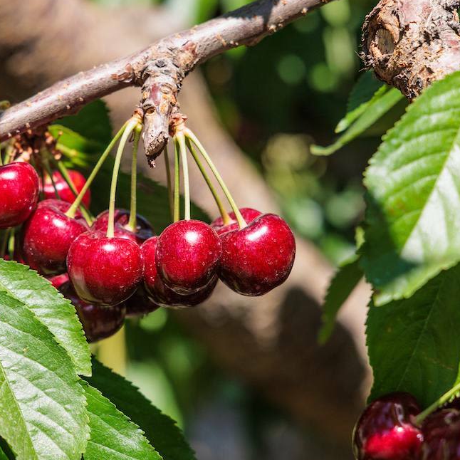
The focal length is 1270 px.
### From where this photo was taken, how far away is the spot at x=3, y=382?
35.3 centimeters

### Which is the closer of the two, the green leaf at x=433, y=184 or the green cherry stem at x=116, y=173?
the green leaf

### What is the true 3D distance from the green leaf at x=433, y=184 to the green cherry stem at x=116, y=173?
11.2 centimeters

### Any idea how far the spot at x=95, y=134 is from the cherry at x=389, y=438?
17.4 centimeters

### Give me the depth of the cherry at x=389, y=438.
35.2 centimeters

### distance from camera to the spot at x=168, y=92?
39.5 centimeters

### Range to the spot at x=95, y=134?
46.8 centimeters

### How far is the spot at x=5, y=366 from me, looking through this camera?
35.5 centimeters

